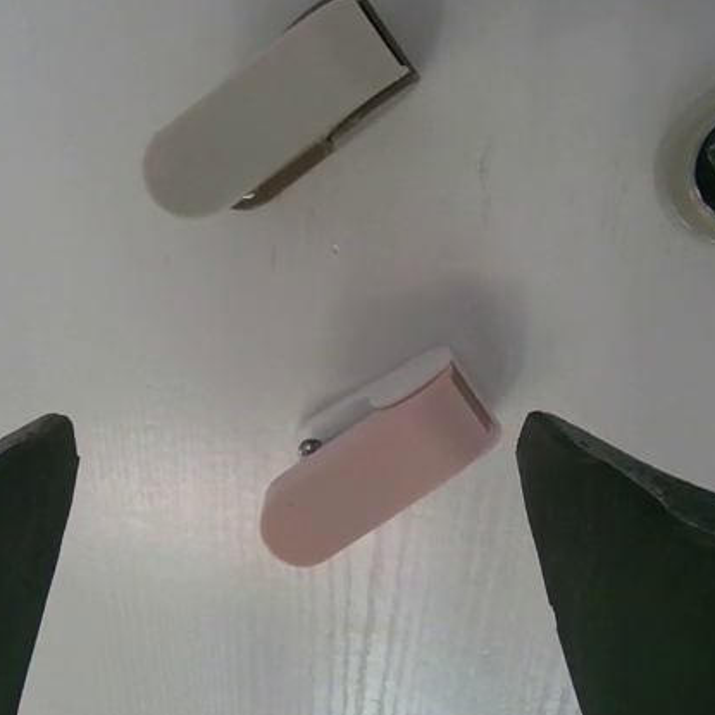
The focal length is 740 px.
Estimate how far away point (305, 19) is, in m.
0.160
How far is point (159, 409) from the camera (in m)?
0.248
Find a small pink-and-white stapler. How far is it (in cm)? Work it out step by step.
Pixel: (402, 435)
Edge pixels: (261, 527), (471, 389)
Apparent span = √((471 − 261)² + (527 − 389)²) = 251 px
Actual span ≈ 6.4 cm
Distance from the camera = focal length × actual span / apparent span = 740 × 6.4 / 251 = 18.9 cm
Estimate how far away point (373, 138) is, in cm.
19.5
